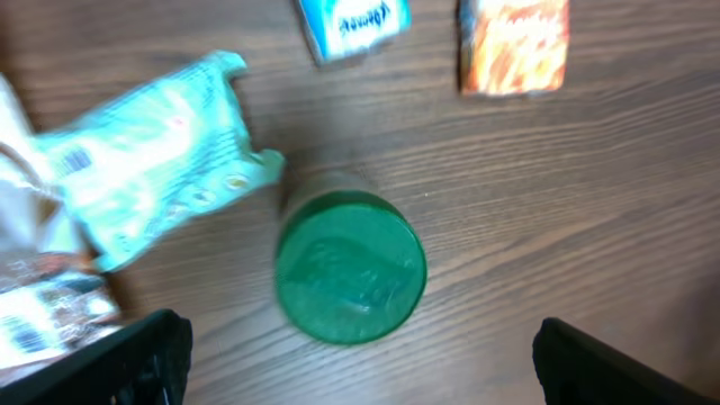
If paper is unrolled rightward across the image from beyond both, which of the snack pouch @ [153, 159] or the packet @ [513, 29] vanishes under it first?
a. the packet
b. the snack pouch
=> b. the snack pouch
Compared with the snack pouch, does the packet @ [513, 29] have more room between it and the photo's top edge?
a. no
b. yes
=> a. no
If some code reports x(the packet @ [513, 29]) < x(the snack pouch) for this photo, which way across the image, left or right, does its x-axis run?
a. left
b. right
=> a. left
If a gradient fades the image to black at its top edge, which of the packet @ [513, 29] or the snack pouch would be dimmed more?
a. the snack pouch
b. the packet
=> b. the packet
